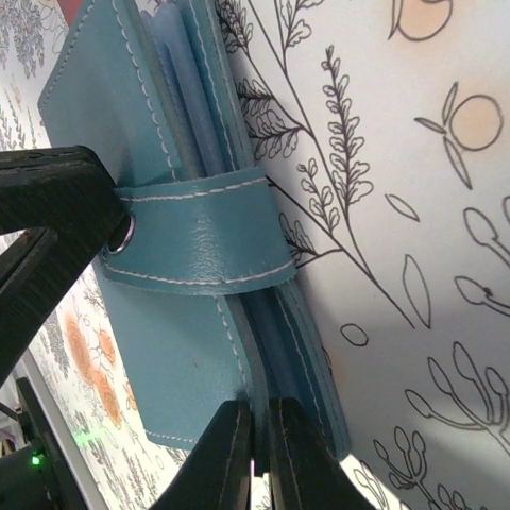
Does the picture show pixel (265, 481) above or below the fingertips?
below
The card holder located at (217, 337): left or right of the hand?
left
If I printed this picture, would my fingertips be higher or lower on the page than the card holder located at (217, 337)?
lower
